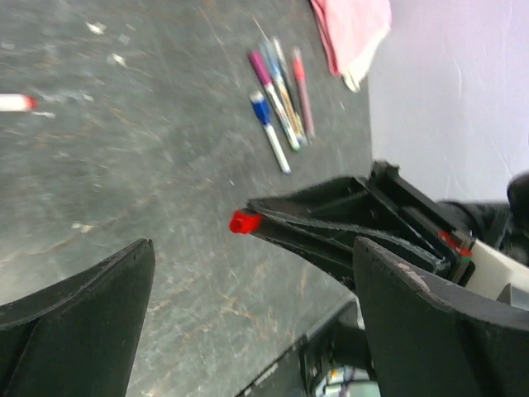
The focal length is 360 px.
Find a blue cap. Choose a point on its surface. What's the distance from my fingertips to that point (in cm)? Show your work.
Where the fingertips would meet: pixel (252, 244), depth ≈ 14.9 cm
Blue cap: pixel (259, 103), depth ≈ 40.0 cm
Ahead = object depth - fingertip depth = 40.0 - 14.9 = 25.1 cm
Right of the fingertips ≈ 0.5 cm
Down from the fingertips ≈ -12.6 cm
Distance = √(ahead² + right² + down²) = √(25.1² + 0.5² + (-12.6)²) = 28.1 cm
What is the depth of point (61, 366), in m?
0.076
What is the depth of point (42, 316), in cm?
7.2
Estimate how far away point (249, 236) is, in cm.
39.9
